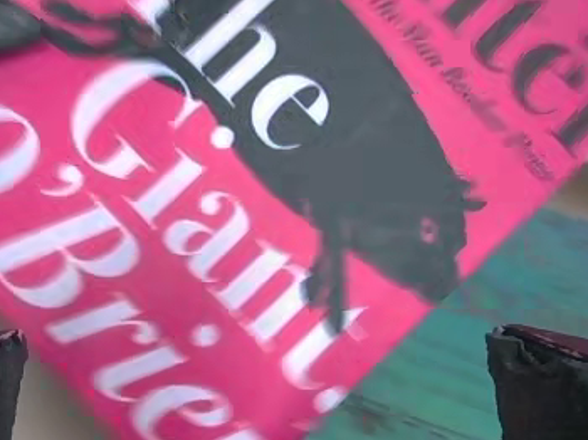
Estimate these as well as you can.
Along the camera's viewing axis, the point at x=22, y=301 is 16 cm out.
The camera sees the point at x=291, y=215 at a depth of 17 cm.
The camera depth at the point at x=145, y=387 is 16 cm.
